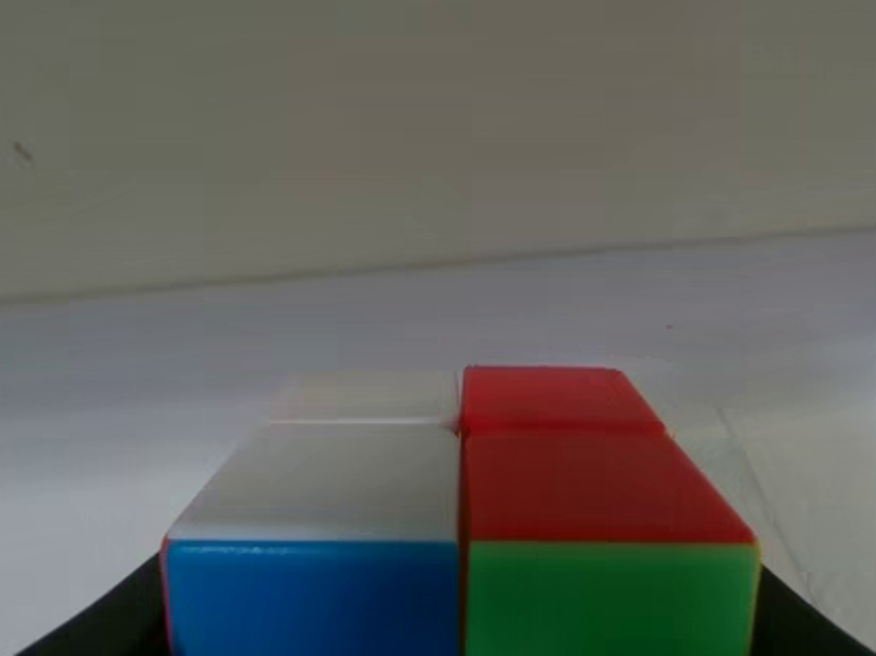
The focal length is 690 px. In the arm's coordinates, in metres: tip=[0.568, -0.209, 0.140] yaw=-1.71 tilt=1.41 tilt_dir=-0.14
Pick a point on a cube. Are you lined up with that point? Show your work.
Cube: at (334, 560)
Spot straight below the gripper: (475, 634)
Error right in the picture: about -0.011 m
Error up in the picture: about -0.029 m, ignoring height (the point only appears above the landing spot because of the viewpoint)
Picture right, in the arm's axes = (cos(yaw), sin(yaw)) = (cos(-1.71), sin(-1.71)) = (-0.139, -0.990)
Picture up, in the arm's axes = (-sin(yaw), cos(yaw)) = (0.990, -0.139)
Move = error right * picture right + error up * picture up = -0.011 * (-0.139, -0.990) + (-0.029) * (0.990, -0.139) = (-0.027, 0.015) m
Goal = tip + move = (0.568, -0.209) + (-0.027, 0.015) = (0.541, -0.194) m
Distance to move = sqrt((-0.027)^2 + 0.015^2) = 0.031 m
Lined up (within 0.02 m)? 0.031 >= 0.02, so no
